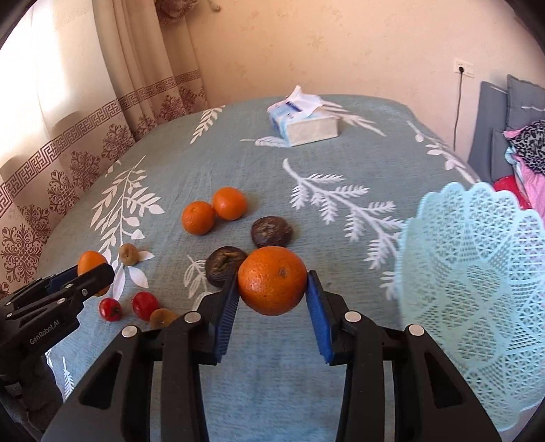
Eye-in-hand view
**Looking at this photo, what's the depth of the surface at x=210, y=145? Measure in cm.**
Somewhere near 40.2 cm.

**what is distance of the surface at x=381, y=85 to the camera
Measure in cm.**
The surface at x=381, y=85 sits about 86.6 cm away.

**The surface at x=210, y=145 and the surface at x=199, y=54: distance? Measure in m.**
I get 0.904 m.

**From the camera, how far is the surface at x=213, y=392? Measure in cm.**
It's 11.7 cm away.

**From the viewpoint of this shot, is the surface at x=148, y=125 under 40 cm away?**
No

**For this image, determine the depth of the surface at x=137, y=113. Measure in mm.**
Close to 548 mm.

